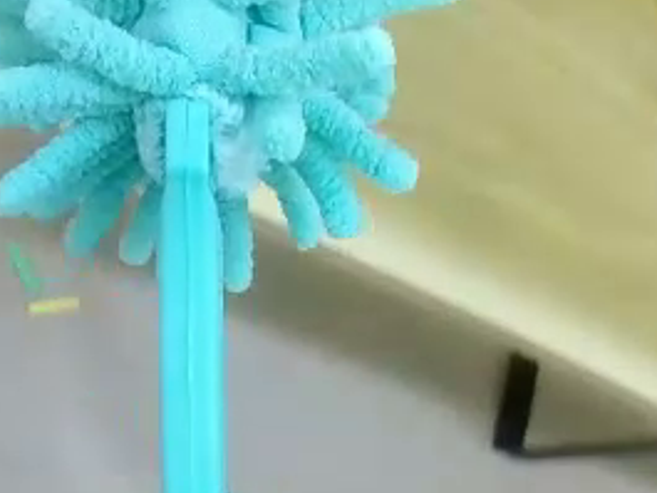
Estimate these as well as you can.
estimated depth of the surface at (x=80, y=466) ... 40 cm
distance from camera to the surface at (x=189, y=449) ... 13 cm
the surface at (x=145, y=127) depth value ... 13 cm
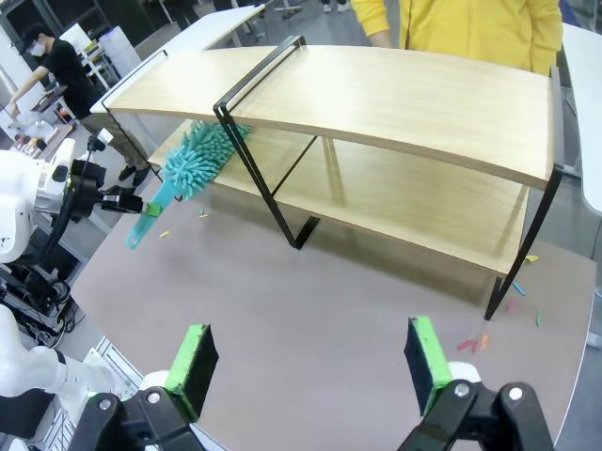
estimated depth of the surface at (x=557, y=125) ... 26 cm
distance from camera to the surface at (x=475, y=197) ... 46 cm
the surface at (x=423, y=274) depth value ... 59 cm
